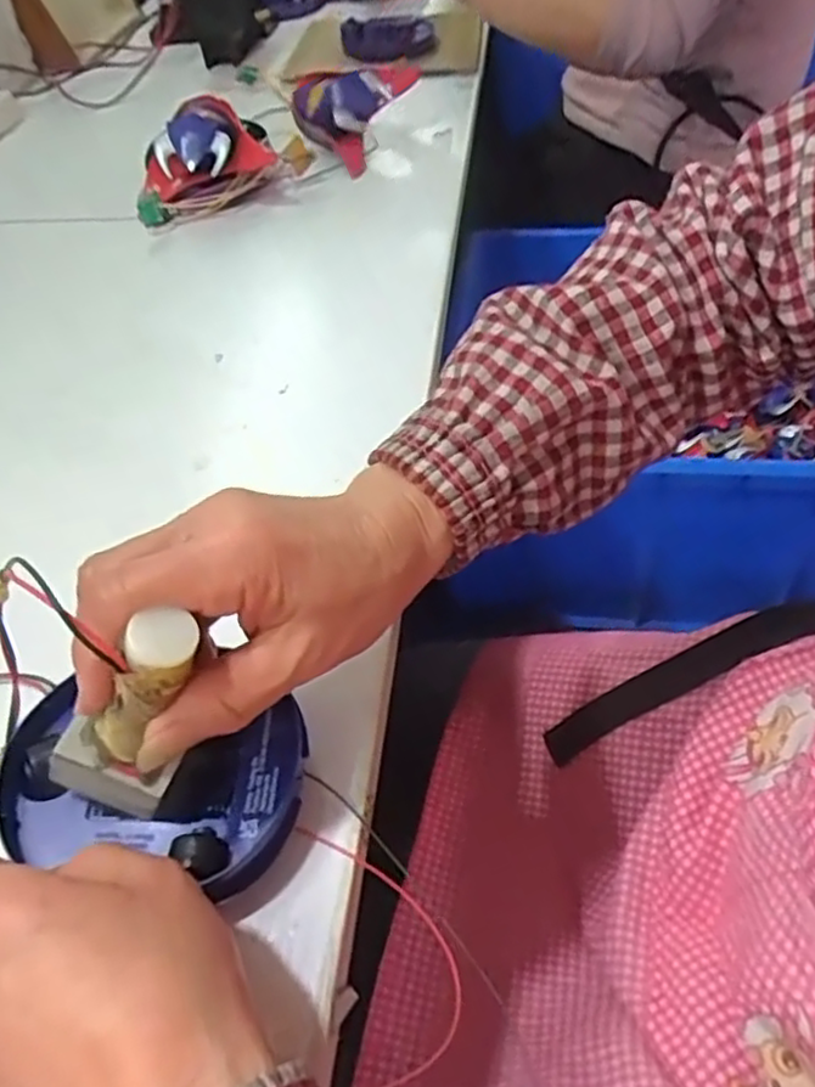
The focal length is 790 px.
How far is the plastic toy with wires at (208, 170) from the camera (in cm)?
67.5
